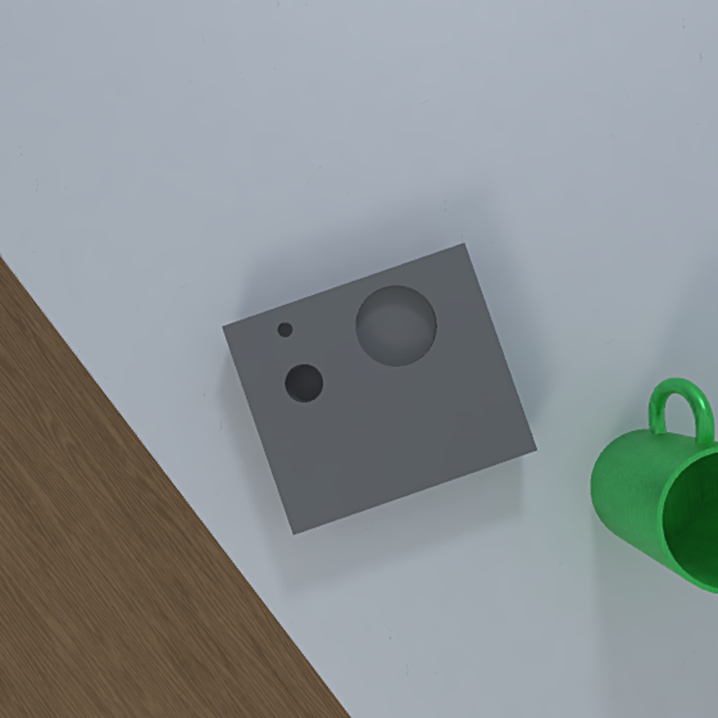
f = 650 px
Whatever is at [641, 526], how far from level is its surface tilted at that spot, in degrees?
90°

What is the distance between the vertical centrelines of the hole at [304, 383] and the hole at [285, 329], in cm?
4 centimeters

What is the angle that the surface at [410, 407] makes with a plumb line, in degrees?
90°

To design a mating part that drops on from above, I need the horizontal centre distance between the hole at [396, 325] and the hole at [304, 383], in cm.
7 centimeters

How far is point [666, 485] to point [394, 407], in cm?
16 centimeters

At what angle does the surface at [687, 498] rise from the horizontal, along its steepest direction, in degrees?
0°

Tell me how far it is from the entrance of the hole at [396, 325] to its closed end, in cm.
1 centimeter

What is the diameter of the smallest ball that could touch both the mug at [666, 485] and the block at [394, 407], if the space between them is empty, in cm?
5 centimeters

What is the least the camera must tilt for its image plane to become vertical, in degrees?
89°

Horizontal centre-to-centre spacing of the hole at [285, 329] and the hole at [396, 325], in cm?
7 centimeters

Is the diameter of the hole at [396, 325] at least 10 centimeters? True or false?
False

